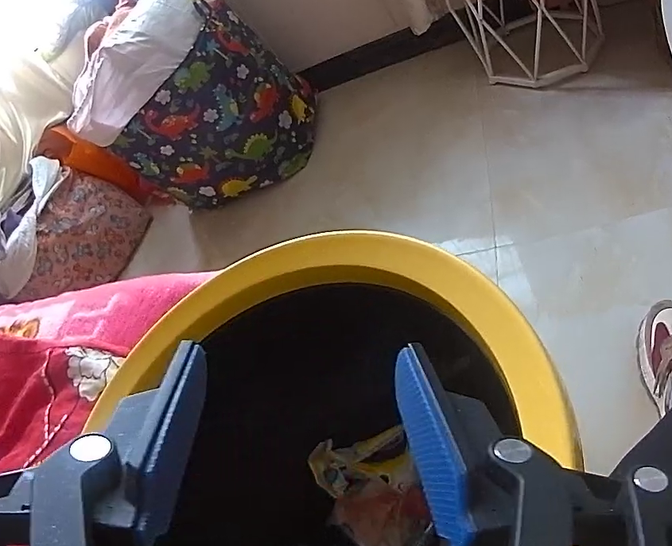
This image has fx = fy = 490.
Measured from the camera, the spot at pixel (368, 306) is 26.0 cm away.
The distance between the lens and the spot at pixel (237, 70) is 113.1 cm.
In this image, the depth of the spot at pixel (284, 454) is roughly 35.8 cm.
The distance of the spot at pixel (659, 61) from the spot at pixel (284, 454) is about 108.6 cm.
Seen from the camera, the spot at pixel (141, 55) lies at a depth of 98.7 cm.
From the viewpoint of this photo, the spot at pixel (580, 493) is 7.5 cm away.
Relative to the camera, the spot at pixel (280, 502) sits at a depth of 35.3 cm.
